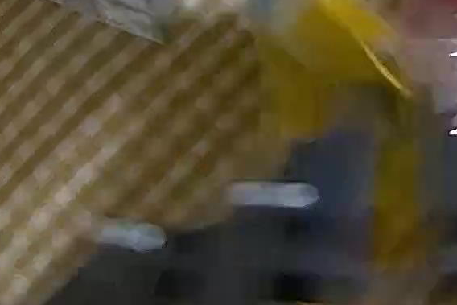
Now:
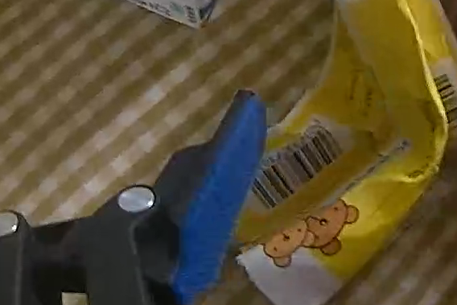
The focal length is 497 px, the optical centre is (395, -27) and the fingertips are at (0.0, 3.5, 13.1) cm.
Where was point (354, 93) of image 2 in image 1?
[302, 102]
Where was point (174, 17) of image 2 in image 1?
[129, 29]
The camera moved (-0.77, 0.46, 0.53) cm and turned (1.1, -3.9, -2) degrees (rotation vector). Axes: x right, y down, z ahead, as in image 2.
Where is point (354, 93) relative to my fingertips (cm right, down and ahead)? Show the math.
Same point in image 1: (302, 102)
Lens distortion: too large to triangulate
Depth ~ 13.4 cm
Right of the camera = (x - centre x) * depth / focal length = (354 - 395) * 13.4 / 497 = -1.1 cm
Down from the camera = (y - centre y) * depth / focal length = (93 - (-27)) * 13.4 / 497 = 3.2 cm
From the fingertips = (right, down, depth) - fingertips = (-1.1, 3.2, 13.4) - (0.0, 3.5, 13.1) = (-1.1, -0.3, 0.3) cm
Between the fingers? yes
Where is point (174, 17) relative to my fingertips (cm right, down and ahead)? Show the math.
Same point in image 1: (129, 29)
Lens distortion: too large to triangulate
Depth ~ 15.4 cm
Right of the camera ~ -7.4 cm
Down from the camera ~ 1.5 cm
From the fingertips = (right, down, depth) - fingertips = (-7.4, 1.5, 15.4) - (0.0, 3.5, 13.1) = (-7.4, -2.0, 2.3) cm
Between the fingers? no
